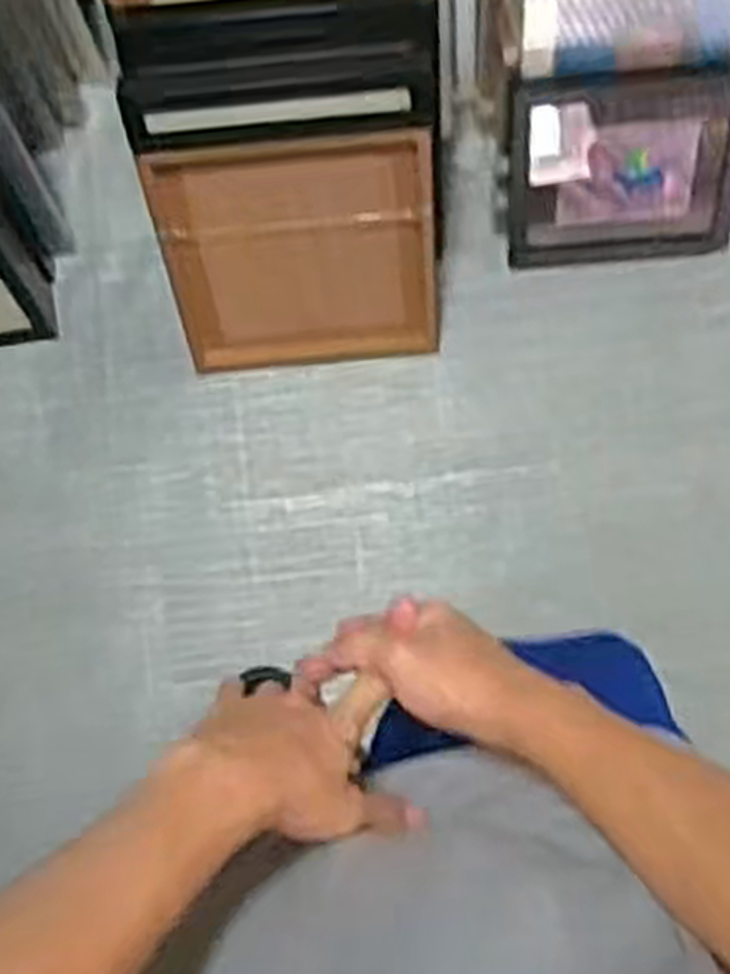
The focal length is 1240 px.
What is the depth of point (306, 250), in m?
1.276
